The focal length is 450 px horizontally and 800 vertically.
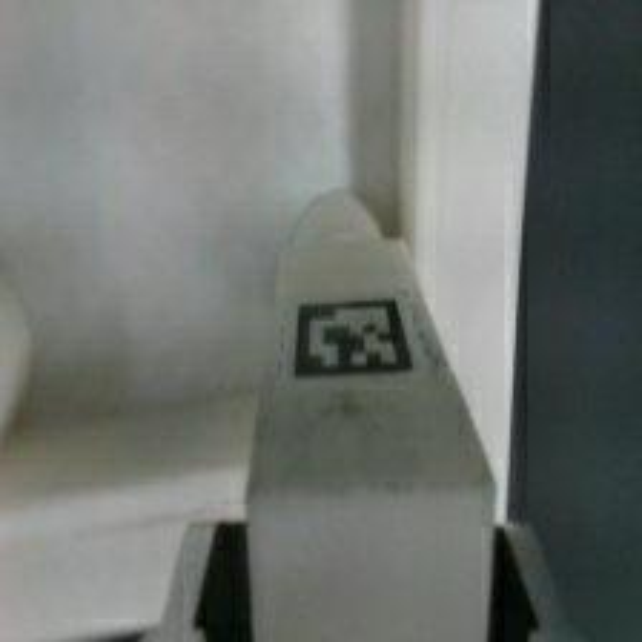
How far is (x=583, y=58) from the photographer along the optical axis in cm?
13.9

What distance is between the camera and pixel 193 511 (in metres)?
0.13

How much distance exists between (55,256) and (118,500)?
0.05 metres

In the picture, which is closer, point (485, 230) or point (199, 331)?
point (485, 230)

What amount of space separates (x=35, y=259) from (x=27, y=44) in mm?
36

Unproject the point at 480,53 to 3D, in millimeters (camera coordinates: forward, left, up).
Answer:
(109, -37, 35)

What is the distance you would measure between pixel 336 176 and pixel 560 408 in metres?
0.09

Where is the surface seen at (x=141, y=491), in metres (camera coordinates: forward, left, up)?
(0.133, 0.054, -0.029)

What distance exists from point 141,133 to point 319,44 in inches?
2.16

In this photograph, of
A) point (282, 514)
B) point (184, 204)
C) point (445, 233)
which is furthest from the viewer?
point (184, 204)

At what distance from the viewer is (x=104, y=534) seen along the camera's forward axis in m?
0.13

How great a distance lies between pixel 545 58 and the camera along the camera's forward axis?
0.14 meters

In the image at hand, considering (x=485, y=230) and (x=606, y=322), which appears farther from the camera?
(x=606, y=322)

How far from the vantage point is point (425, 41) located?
107 millimetres

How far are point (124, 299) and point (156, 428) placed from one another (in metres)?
0.03

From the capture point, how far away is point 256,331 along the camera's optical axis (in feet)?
0.49

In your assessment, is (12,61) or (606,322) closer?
(12,61)

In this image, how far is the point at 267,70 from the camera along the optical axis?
133 mm

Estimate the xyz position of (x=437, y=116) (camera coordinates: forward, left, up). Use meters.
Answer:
(0.111, -0.027, 0.028)

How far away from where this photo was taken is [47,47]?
12.9cm

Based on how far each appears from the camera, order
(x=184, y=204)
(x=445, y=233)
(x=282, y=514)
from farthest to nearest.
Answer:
(x=184, y=204) → (x=445, y=233) → (x=282, y=514)

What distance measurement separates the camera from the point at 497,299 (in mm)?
122

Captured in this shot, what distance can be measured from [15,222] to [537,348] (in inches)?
6.72
